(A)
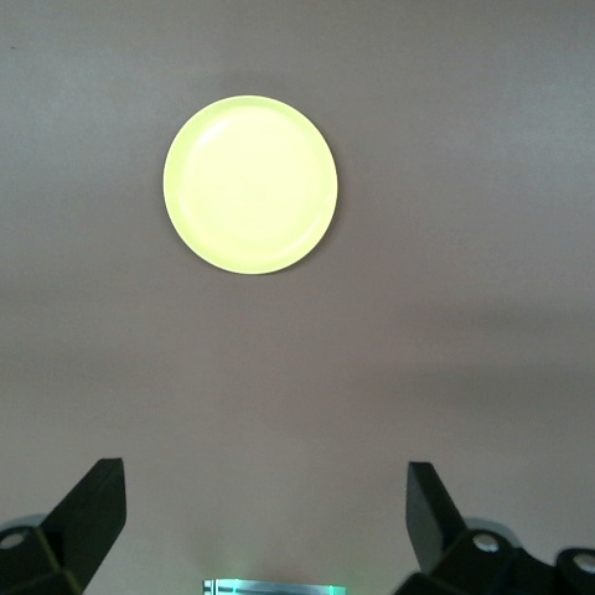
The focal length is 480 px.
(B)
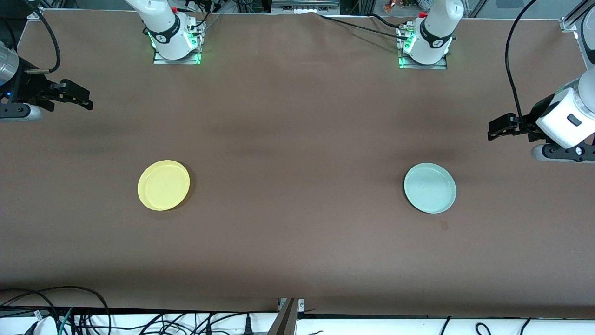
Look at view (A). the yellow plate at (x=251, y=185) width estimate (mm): 185
